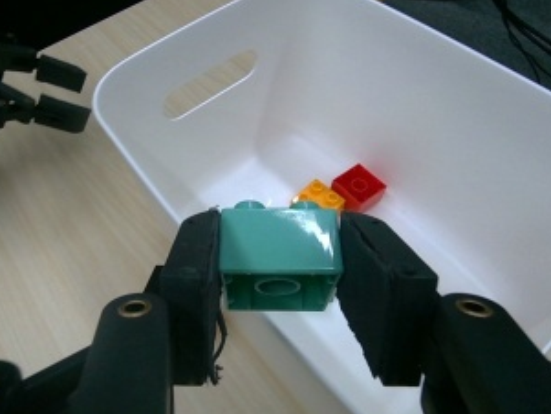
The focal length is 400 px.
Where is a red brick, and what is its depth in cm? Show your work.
Location: (359, 185)
Opposite edges: (342, 174), (372, 204)
Apparent span = sqrt((372 - 342)**2 + (204 - 174)**2) = 42 px
Physical span ~ 3.4 cm
Distance = focal length * physical span / apparent span = 400 * 3.4 / 42 = 32.4 cm
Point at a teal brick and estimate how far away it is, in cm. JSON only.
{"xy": [279, 253], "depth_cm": 9.7}
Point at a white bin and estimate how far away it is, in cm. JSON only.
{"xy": [500, 162], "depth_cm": 23.8}
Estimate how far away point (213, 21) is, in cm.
25.1
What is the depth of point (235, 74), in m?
0.436
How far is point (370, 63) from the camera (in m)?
0.273
